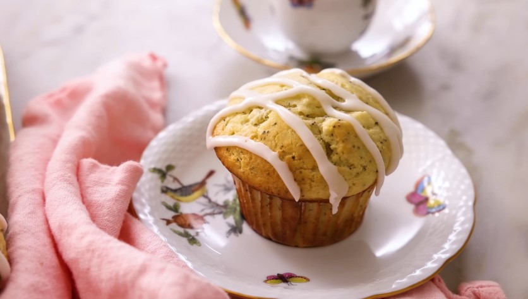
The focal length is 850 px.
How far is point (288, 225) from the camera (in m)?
0.36
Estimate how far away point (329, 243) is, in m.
0.37
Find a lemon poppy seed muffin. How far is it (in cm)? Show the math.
Location: (306, 152)
Edges: (228, 169), (400, 133)
Span in pixels = √((400 - 228)² + (169 - 133)²) = 176 px
Physical span ≈ 7.3 cm
Depth = focal length · physical span / span in pixels = 850 · 7.3 / 176 = 35.3 cm
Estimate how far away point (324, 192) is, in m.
0.34
